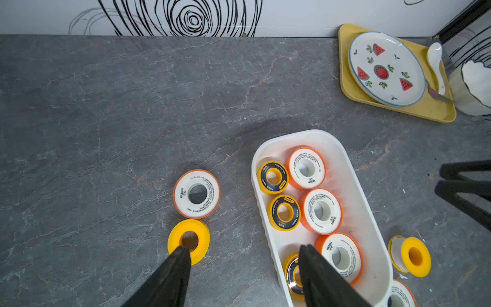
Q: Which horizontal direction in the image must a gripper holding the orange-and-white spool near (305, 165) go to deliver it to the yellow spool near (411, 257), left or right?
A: Right
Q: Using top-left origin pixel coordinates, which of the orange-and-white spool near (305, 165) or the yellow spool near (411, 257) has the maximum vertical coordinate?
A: The yellow spool
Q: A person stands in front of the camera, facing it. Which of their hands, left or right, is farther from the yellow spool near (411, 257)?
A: Right
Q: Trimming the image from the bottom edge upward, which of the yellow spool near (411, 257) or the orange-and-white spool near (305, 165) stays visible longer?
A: The orange-and-white spool
